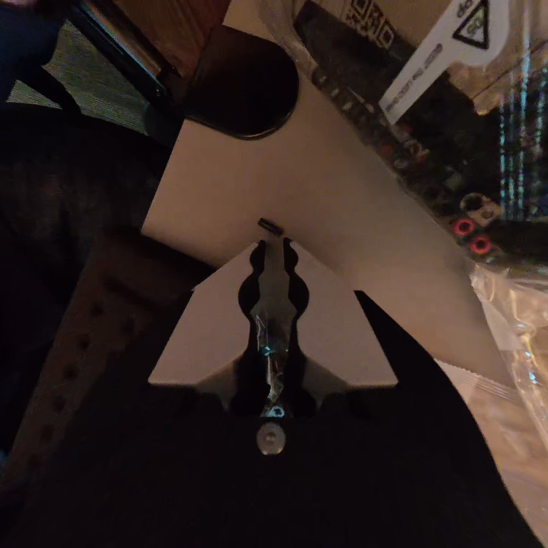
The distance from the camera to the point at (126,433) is 5 centimeters.
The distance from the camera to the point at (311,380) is 7 centimeters.
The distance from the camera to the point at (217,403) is 6 centimeters.
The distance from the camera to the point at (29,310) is 27 centimeters.
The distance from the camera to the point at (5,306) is 25 centimeters.
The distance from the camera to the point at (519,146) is 5 centimeters.
